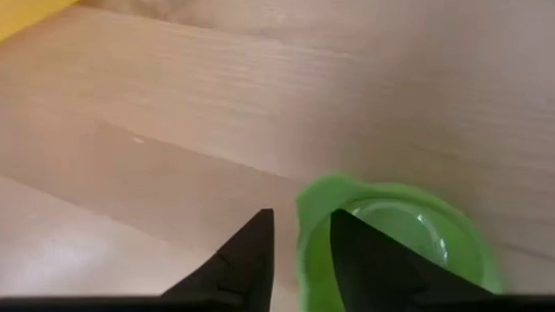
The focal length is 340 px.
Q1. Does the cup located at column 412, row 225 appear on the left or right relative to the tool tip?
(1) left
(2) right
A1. 2

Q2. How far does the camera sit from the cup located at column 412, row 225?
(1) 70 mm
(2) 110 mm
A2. 2

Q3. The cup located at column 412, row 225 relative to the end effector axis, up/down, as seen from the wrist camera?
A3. Down by 1 mm

